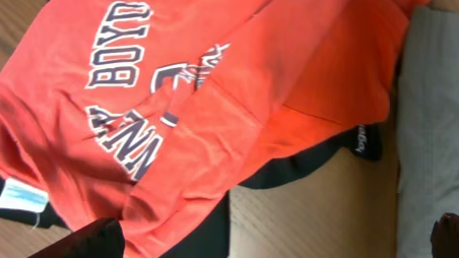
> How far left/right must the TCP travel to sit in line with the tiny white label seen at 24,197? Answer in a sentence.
Measured sideways from the fingers, the position of the tiny white label seen at 24,197 is 20.8 cm left.
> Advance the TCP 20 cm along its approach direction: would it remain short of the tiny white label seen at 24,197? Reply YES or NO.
NO
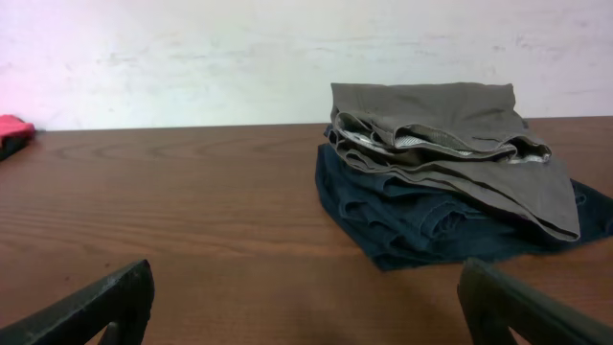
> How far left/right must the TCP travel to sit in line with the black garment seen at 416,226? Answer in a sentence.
Measured sideways from the fingers, the position of the black garment seen at 416,226 is 11.6 cm right.
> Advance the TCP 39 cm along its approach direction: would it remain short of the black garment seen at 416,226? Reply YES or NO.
NO
